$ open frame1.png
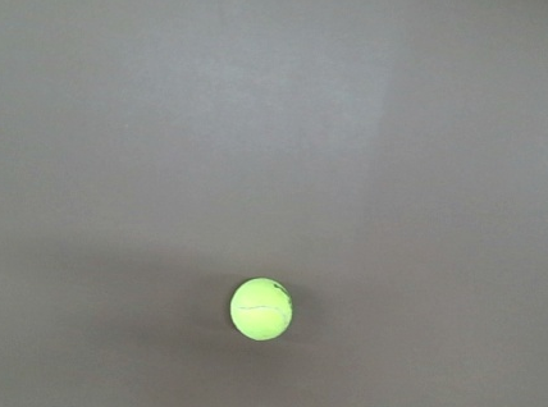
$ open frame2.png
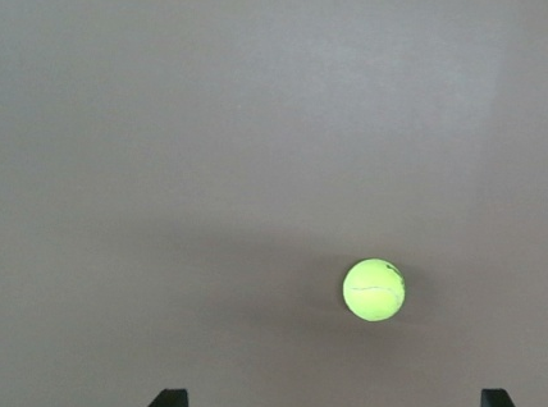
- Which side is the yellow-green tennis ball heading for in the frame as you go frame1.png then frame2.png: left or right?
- Right.
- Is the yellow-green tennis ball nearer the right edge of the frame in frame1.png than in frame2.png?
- No.
